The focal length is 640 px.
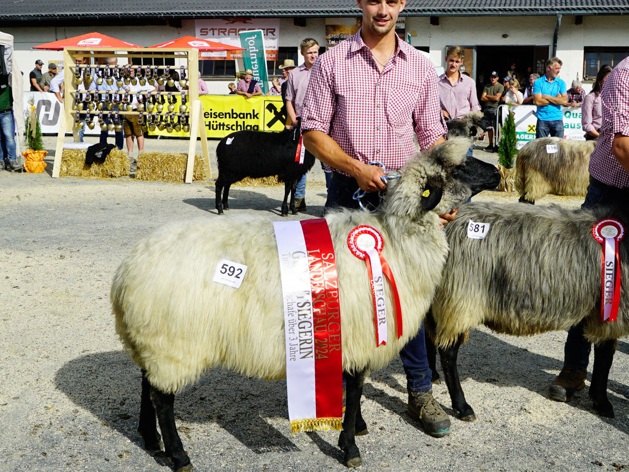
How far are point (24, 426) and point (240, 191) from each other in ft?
27.3

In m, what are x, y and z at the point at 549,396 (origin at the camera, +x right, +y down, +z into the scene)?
(1.53, 1.04, 4.14)

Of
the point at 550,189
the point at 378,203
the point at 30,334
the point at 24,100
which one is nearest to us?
the point at 378,203

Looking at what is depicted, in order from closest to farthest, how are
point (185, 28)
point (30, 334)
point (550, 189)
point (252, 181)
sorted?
point (30, 334), point (550, 189), point (252, 181), point (185, 28)

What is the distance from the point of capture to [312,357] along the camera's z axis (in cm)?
324

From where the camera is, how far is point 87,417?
394cm

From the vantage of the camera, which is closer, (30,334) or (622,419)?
(622,419)

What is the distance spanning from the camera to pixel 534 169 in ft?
31.2

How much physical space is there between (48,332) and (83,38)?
15.4 meters

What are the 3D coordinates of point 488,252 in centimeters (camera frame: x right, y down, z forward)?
(104, 10, 380)

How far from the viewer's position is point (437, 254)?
344 cm

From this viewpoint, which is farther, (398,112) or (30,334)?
(30,334)

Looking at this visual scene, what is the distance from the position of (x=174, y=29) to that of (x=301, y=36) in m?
5.25

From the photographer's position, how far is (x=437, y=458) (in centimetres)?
344

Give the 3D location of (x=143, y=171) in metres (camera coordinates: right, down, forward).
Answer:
(-3.43, -1.30, 13.13)

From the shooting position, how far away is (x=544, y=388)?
428 centimetres

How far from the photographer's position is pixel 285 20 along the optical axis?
24.7 meters

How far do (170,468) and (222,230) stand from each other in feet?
4.14

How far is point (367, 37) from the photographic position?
137 inches

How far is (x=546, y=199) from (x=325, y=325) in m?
8.13

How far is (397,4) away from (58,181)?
35.9 feet

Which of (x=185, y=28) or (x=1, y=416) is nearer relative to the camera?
(x=1, y=416)

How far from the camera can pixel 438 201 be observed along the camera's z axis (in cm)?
328
